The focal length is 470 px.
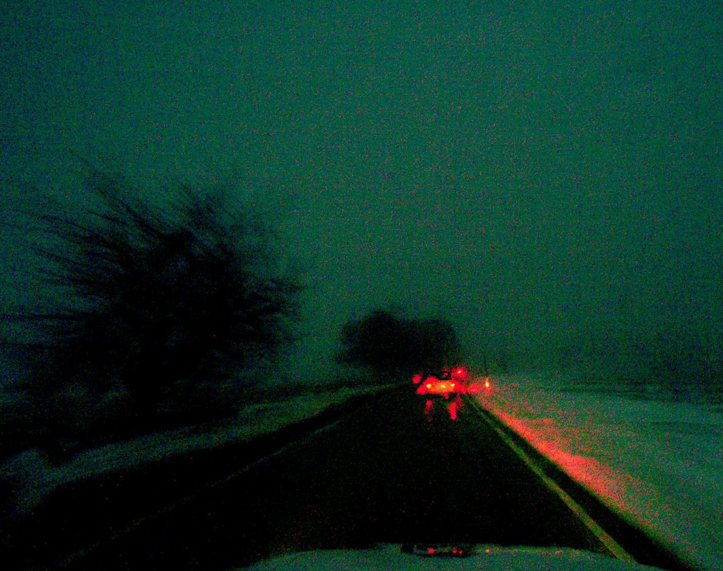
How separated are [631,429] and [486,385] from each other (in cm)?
1351

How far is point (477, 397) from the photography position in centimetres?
2300

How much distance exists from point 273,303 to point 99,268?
4523 mm

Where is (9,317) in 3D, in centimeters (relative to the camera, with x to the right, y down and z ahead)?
(-808, 88, 1246)

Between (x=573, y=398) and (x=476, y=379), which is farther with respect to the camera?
(x=476, y=379)

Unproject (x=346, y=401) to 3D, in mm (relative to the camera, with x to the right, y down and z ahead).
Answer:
(-564, 5365, 21573)

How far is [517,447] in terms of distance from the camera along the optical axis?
8213 millimetres

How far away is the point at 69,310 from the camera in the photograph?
1305 cm

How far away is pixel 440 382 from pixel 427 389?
0.73m

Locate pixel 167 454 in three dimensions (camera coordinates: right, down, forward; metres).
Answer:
(-3.29, 2.93, 8.38)

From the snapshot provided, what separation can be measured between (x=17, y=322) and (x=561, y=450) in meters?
12.8

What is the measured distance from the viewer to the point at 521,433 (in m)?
9.89

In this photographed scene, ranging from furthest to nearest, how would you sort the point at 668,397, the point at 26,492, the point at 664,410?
the point at 668,397, the point at 664,410, the point at 26,492

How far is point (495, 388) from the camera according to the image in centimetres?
2272

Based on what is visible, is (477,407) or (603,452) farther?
(477,407)

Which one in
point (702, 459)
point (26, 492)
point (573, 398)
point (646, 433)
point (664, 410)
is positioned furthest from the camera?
point (573, 398)

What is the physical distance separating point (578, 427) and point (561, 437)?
2.00 metres

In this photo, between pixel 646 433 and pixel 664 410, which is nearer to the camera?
pixel 646 433

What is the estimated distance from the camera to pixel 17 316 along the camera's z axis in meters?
12.7

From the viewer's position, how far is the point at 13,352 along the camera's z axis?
14.0 m

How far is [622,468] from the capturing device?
5.74m

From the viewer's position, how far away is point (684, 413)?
13678 millimetres

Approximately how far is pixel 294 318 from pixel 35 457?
791cm
